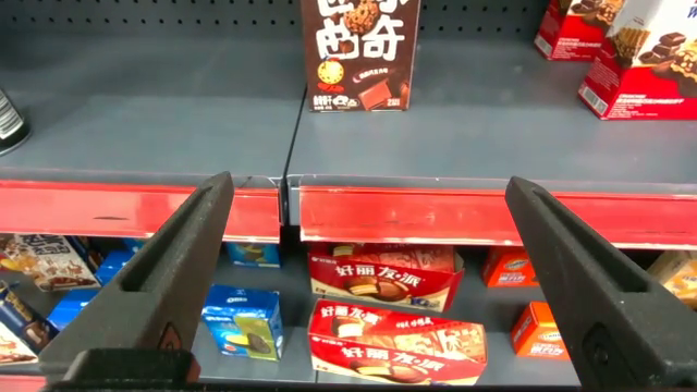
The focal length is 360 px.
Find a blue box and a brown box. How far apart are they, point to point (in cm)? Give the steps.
Blue box: at (241, 315), depth ≈ 49.4 cm
Brown box: at (359, 31), depth ≈ 29.9 cm
Offset across the image ≈ 34.4 cm
Depth offset = 49.4 - 29.9 = 19.5 cm
Straight-line distance = √(offset across the image² + depth offset²) = √(34.4² + 19.5²) = 39.5 cm
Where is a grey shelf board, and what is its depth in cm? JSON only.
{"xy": [154, 110], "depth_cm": 33.9}
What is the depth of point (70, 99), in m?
0.348
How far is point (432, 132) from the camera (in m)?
0.317
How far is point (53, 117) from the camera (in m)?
0.325
